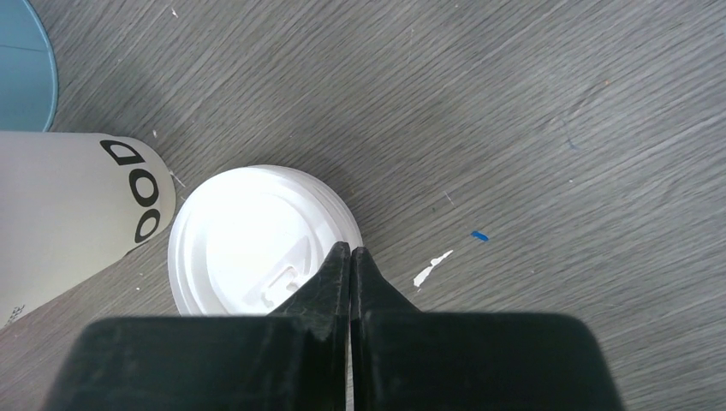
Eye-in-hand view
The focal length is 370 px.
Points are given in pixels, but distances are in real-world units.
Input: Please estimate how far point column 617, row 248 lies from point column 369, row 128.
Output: 12.1 cm
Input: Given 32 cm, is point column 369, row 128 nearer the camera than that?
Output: yep
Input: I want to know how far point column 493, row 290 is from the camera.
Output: 17.8 cm
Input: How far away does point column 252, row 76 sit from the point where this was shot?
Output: 18.0 cm
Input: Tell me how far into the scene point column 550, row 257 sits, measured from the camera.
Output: 16.7 cm
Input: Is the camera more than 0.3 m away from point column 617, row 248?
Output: nope
